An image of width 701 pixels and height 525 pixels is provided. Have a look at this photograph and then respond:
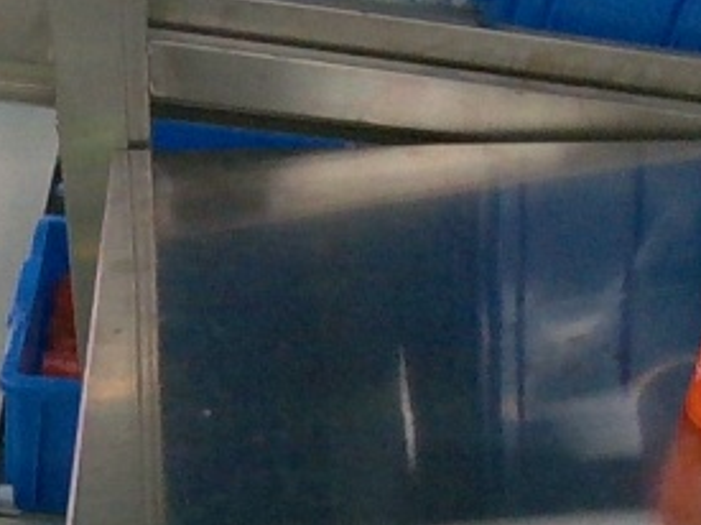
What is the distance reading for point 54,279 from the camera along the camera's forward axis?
1167 mm

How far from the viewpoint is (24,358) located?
0.987 m

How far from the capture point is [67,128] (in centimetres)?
70.2

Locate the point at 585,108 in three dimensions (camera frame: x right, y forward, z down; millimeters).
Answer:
(168, 783, -113)

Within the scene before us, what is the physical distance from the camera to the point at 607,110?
0.788m

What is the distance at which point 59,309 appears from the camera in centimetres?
113.7

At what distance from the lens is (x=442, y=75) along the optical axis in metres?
0.760

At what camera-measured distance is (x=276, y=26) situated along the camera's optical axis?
0.757 m

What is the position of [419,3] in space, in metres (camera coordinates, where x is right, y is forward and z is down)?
(0.061, 0.987, -0.244)

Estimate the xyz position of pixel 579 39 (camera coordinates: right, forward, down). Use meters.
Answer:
(0.170, 0.809, -0.169)

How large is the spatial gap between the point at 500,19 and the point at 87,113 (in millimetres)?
357

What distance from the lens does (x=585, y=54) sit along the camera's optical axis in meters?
0.802

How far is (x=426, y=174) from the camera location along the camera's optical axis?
28.12 inches
